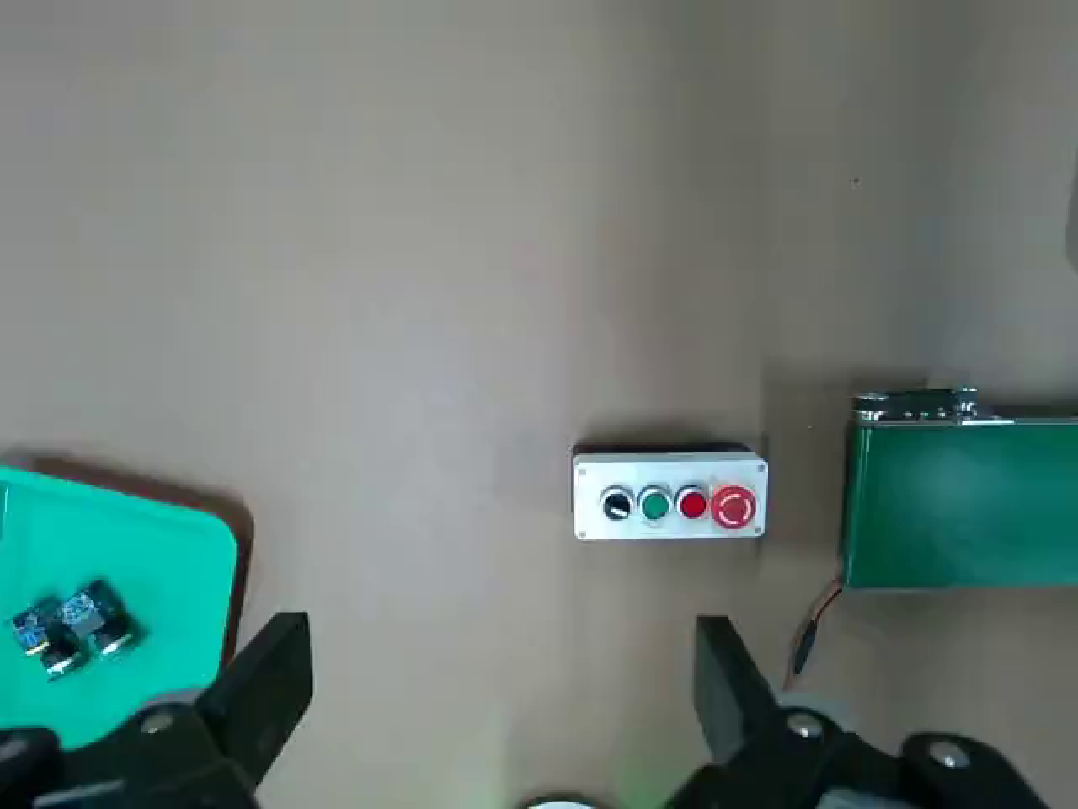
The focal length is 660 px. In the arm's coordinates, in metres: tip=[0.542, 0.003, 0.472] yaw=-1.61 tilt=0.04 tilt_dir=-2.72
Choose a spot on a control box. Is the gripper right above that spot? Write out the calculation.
Control box: at (669, 499)
Spot straight below the gripper: (531, 384)
Offset right in the picture: about 0.120 m
Offset up in the picture: about -0.094 m
Picture right, in the arm's axes = (cos(yaw), sin(yaw)) = (cos(-1.61), sin(-1.61)) = (-0.039, -0.999)
Picture up, in the arm's axes = (-sin(yaw), cos(yaw)) = (0.999, -0.039)
Move = offset right * picture right + offset up * picture up = 0.120 * (-0.039, -0.999) + (-0.094) * (0.999, -0.039) = (-0.099, -0.116) m
New position = tip + move = (0.542, 0.003) + (-0.099, -0.116) = (0.443, -0.113) m
Distance to move = sqrt((-0.099)^2 + (-0.116)^2) = 0.153 m
Lined up (within 0.02 m)? 0.153 >= 0.02, so no
